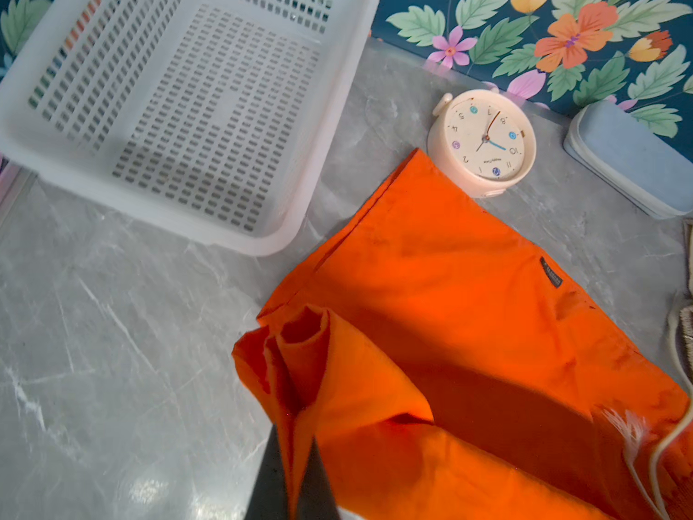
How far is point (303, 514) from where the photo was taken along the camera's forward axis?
0.06 metres

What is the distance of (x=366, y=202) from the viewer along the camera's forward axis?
396 millimetres

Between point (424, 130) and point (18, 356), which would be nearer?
point (18, 356)

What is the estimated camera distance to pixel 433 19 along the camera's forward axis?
0.44 m

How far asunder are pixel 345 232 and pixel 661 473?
1.382ft

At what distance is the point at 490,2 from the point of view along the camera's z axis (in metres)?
0.42

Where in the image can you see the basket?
[156,206]

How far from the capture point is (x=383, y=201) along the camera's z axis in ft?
1.30

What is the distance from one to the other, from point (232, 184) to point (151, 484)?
0.981 ft

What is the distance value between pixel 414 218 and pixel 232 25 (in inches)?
13.18

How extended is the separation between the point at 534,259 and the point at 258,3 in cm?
46.6

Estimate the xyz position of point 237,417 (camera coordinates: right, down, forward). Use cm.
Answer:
(-11.1, 14.9, 29.8)

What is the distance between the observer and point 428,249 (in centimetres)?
39.3

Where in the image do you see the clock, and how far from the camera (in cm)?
(483, 141), 42.5 cm

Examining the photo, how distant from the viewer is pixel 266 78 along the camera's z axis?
388 mm

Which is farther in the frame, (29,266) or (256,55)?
(256,55)

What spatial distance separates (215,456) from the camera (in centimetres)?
28.5

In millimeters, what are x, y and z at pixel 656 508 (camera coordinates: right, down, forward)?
(322, 246, 386)

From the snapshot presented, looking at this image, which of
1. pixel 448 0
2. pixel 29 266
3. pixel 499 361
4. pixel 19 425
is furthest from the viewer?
pixel 448 0
